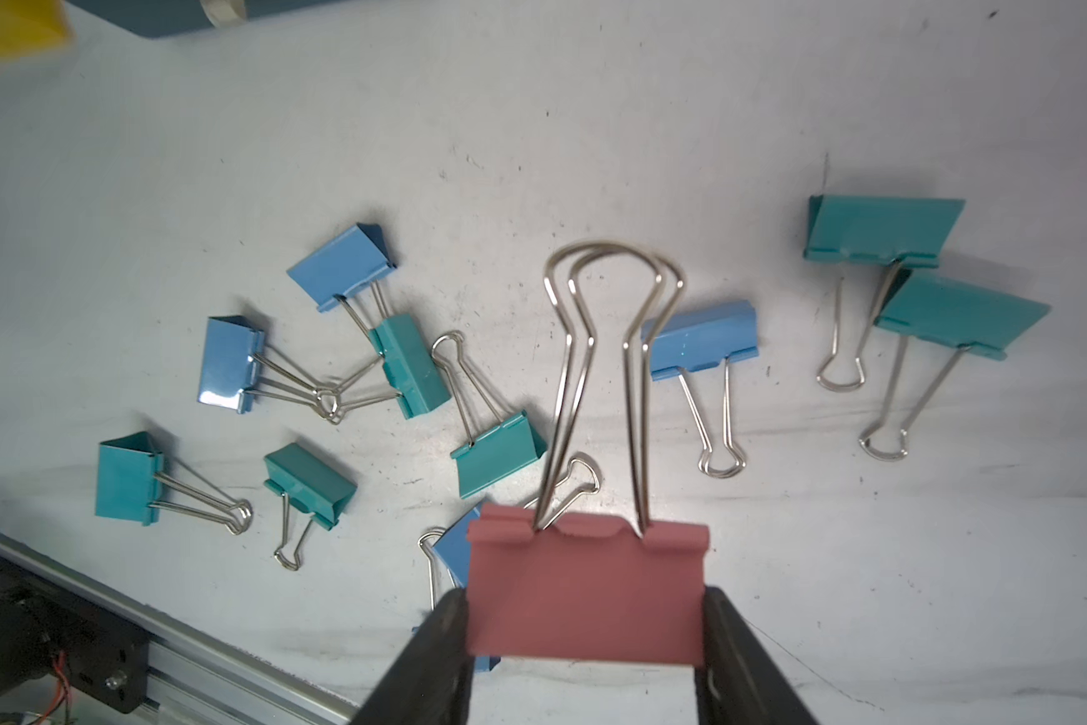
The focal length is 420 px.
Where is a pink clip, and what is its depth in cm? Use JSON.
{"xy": [581, 592], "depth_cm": 8.2}
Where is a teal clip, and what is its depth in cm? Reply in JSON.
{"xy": [314, 490], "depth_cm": 24.3}
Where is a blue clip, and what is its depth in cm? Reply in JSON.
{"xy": [347, 264], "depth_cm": 22.1}
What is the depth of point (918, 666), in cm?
20.7
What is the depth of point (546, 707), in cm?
25.5
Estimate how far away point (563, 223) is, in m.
0.207
